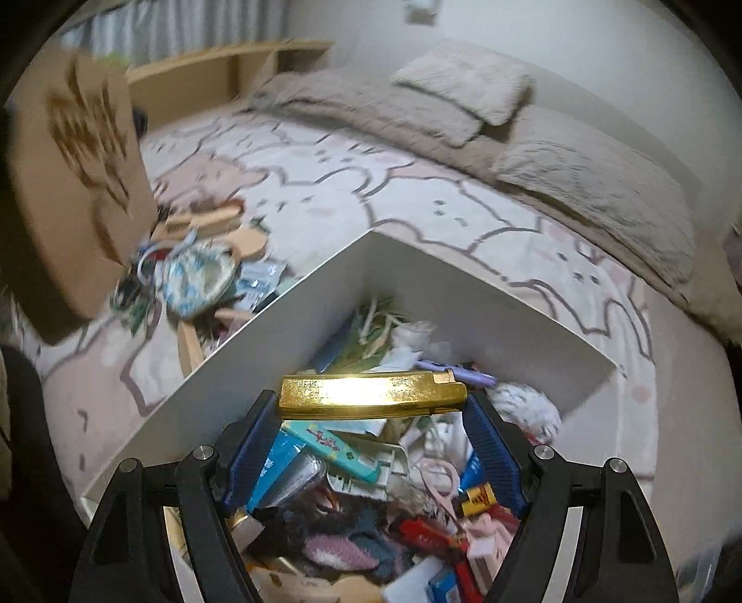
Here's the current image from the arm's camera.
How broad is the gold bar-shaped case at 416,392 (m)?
0.019 m
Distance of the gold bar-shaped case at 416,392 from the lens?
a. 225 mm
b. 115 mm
b
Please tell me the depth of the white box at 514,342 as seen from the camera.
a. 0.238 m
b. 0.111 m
a
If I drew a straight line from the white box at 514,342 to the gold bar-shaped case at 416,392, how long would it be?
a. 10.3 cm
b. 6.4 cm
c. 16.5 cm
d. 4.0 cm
c
